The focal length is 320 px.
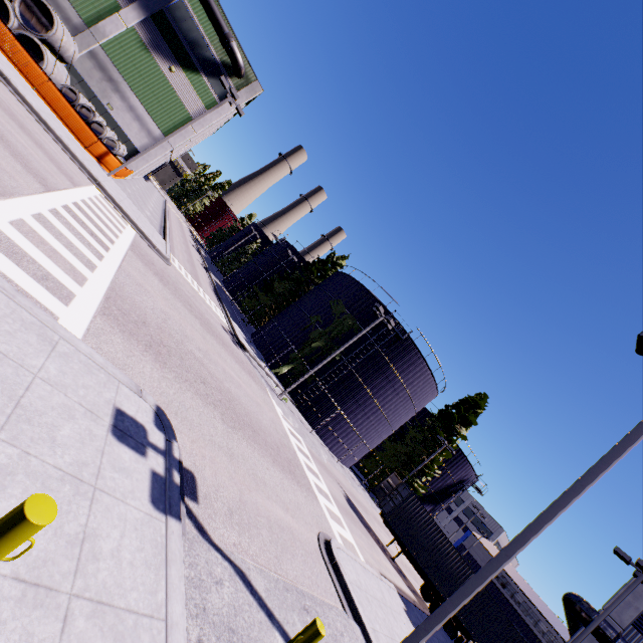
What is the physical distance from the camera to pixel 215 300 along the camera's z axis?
96.6ft

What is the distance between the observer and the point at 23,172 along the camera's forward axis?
9.62 m

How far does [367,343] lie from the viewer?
96.3ft

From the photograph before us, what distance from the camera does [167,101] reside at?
90.8 ft

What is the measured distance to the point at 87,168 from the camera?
55.1ft

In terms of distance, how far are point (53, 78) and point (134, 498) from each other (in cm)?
2950

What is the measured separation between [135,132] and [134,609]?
33.9 meters

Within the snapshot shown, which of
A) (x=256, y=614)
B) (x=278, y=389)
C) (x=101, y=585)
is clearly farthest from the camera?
(x=278, y=389)

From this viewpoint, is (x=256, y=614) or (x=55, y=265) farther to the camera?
(x=55, y=265)

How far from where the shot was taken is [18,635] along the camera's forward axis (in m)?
2.53

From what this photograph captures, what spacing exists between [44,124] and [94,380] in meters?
17.3

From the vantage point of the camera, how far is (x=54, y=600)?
2.90 m

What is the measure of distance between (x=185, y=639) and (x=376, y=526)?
24783 millimetres

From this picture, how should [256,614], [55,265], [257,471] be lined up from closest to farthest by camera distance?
[256,614], [55,265], [257,471]

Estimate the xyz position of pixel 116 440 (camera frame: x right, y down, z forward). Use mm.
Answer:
(-3195, 1852, 5000)

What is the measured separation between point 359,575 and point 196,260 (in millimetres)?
35779

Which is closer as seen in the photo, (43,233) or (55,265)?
(55,265)

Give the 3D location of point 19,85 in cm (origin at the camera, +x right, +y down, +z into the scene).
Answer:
(-1459, -1139, 1554)

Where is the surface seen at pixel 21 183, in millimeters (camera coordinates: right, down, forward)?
(-8359, -3850, 8961)

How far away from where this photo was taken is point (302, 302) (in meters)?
34.6

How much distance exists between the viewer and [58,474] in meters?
3.76

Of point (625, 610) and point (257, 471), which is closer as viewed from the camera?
point (257, 471)

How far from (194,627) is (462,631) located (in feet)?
79.3
